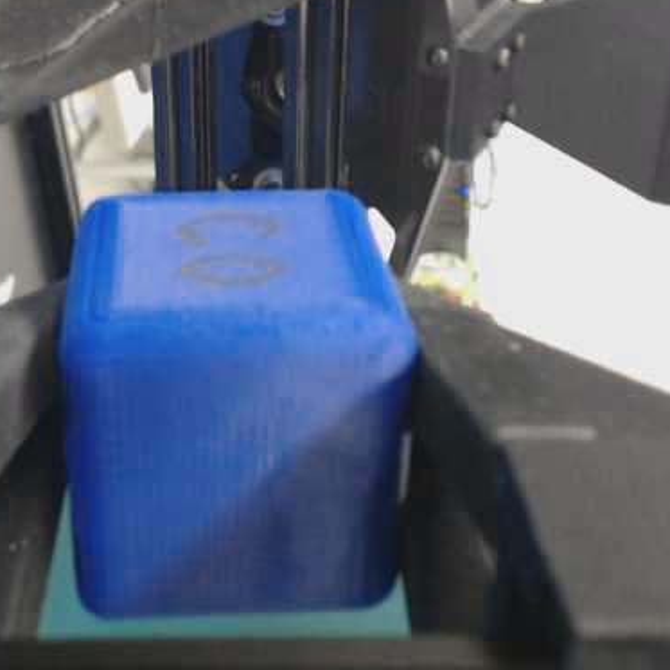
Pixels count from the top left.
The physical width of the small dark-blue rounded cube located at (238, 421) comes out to 3.4 centimeters.
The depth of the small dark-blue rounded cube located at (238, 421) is 11.4 centimeters.
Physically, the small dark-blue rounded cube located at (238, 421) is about 4.9 centimeters in length.
